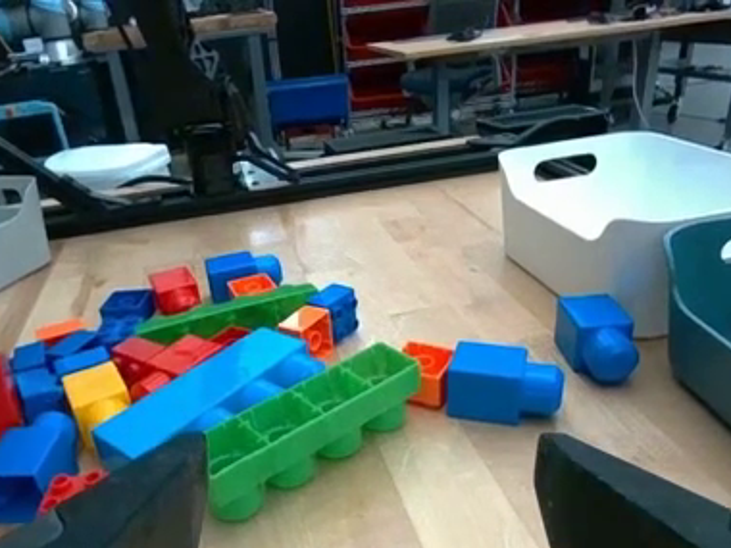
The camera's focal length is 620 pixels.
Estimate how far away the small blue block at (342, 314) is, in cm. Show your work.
Real size: about 3.7 cm
Endpoints: (326, 289), (354, 332)
Size in the image = sqrt((354 - 326)^2 + (332 - 289)^2) = 51 px
Depth = focal length * real size / size in the image = 620 * 3.7 / 51 = 45.0 cm
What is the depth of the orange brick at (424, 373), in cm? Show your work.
Real size: about 3.5 cm
Endpoints: (419, 402), (429, 345)
Size in the image = sqrt((429 - 419)^2 + (402 - 345)^2) = 58 px
Depth = focal length * real size / size in the image = 620 * 3.5 / 58 = 37.4 cm
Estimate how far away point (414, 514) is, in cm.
28.9
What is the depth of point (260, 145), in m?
0.76
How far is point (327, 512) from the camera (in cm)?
29.6
